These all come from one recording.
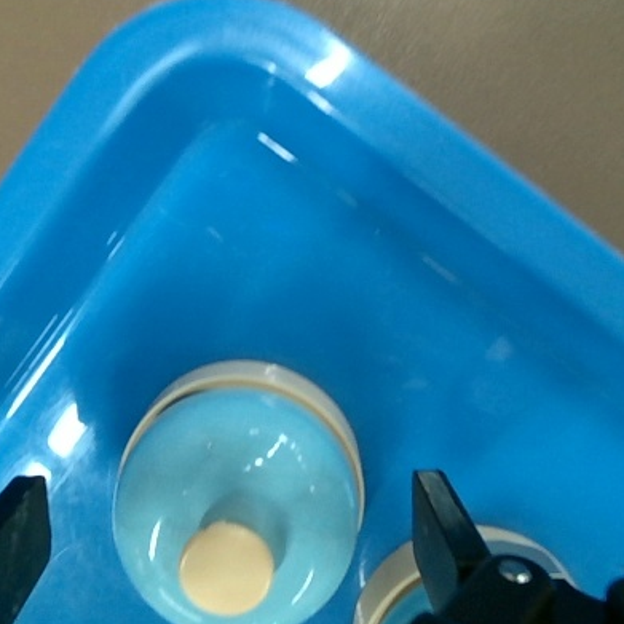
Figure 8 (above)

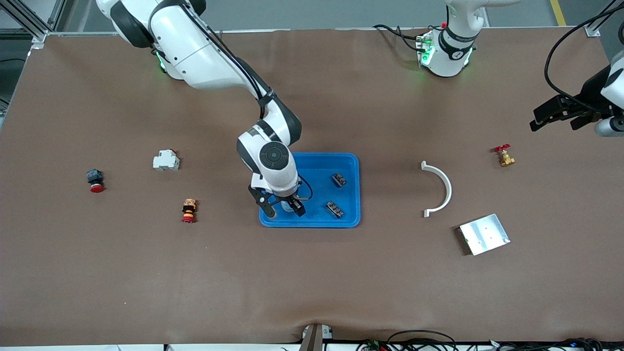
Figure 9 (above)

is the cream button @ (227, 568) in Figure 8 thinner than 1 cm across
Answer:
no
